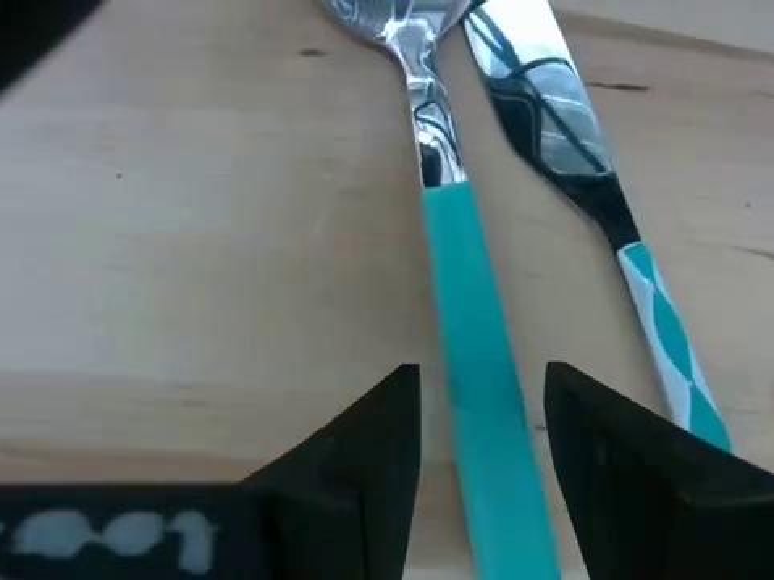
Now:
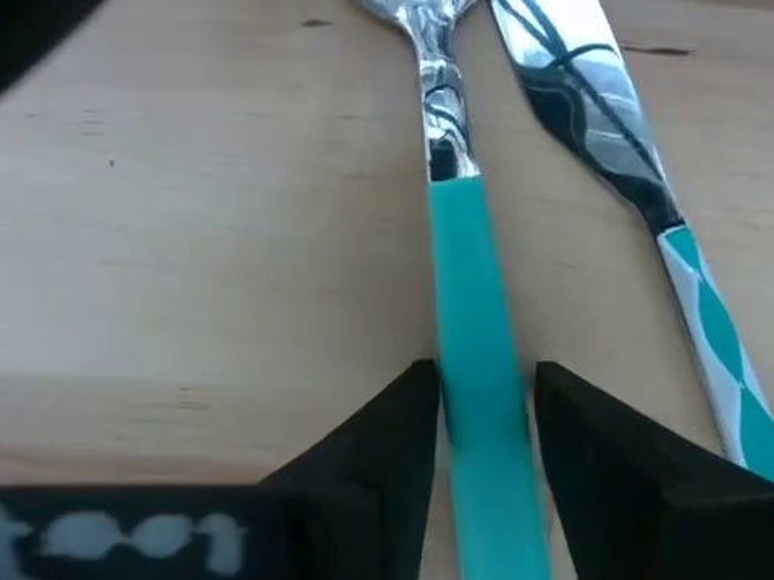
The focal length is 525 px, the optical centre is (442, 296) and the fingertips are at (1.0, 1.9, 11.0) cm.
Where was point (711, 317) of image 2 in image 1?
[665, 324]
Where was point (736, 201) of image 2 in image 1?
[686, 221]
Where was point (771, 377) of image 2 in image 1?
[717, 378]
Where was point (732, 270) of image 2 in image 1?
[683, 283]
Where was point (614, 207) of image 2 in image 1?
[577, 224]
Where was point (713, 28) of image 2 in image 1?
[667, 69]
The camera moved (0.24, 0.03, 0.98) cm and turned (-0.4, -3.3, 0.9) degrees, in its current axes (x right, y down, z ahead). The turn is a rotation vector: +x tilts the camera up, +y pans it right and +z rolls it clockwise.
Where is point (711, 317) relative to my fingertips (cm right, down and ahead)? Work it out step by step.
Match in image 1: (665, 324)
Lens distortion: small, but the parallax is too slight for a reliable depth
Depth by eye ≈ 11.0 cm
Right of the camera = (x - centre x) * depth / focal length = (711 - 442) * 11.0 / 525 = 5.6 cm
Down from the camera = (y - centre y) * depth / focal length = (317 - 296) * 11.0 / 525 = 0.4 cm
From the fingertips = (right, down, depth) - fingertips = (5.6, 0.4, 11.0) - (1.0, 1.9, 11.0) = (4.6, -1.5, 0.0) cm
Between the fingers? maybe
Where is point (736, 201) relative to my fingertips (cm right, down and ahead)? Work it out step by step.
Match in image 1: (686, 221)
Lens distortion: small
With the camera's turn undone = (686, 221) rotated by (0.4, 3.3, -0.9) degrees = (723, 211)
Shift in x = 723 - 736 = -13 px
Pixels from centre = 723 - 442 = 281 px
Depth = (focal length * move right - pixels from centre * move ahead) / shift = (525 * 0.24 - 281 * 0.98) / (-13) = (126 - 275.38) / (-13) = -149.38 / (-13) = 11.5 cm
Right of the camera = (x - centre x) * depth / focal length = (736 - 442) * 11.5 / 525 = 6.4 cm
Down from the camera = (y - centre y) * depth / focal length = (201 - 296) * 11.5 / 525 = -2.1 cm
From the fingertips = (right, down, depth) - fingertips = (6.4, -2.1, 11.5) - (1.0, 1.9, 11.0) = (5.4, -4.0, 0.5) cm
Between the fingers? no
